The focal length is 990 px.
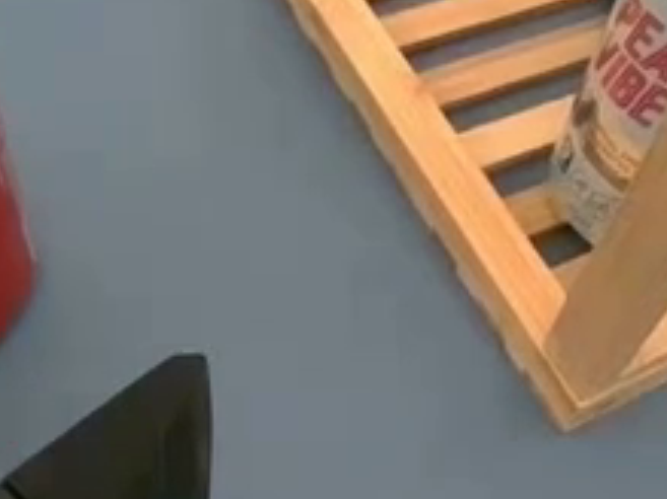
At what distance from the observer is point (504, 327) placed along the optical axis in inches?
10.42

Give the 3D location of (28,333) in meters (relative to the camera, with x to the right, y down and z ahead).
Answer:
(-0.078, 0.022, 0.262)

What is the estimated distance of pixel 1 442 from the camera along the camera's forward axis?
24.6cm

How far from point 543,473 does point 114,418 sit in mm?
189

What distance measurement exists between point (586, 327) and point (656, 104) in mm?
55

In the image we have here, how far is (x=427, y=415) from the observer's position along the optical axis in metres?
0.26

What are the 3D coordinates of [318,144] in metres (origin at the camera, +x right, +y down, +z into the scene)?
(-0.004, -0.032, 0.305)

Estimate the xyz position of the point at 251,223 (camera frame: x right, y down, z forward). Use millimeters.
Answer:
(-23, -7, 287)

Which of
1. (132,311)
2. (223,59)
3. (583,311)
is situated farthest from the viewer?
(223,59)

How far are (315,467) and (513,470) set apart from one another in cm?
5.0

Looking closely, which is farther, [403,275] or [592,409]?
[403,275]

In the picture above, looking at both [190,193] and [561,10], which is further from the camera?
[561,10]

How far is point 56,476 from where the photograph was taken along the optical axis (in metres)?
0.07

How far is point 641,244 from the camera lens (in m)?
0.20

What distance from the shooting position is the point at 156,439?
79 millimetres

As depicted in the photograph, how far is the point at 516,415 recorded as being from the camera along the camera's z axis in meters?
0.26

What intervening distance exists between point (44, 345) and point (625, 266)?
147mm

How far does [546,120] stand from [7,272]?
0.544 feet

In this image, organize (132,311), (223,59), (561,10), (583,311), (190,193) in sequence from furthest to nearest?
(561,10) > (223,59) > (190,193) > (132,311) > (583,311)

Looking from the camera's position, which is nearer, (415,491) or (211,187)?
(415,491)

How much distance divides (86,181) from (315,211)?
65 millimetres

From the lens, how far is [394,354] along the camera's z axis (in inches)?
10.53

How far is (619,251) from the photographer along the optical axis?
8.15 inches
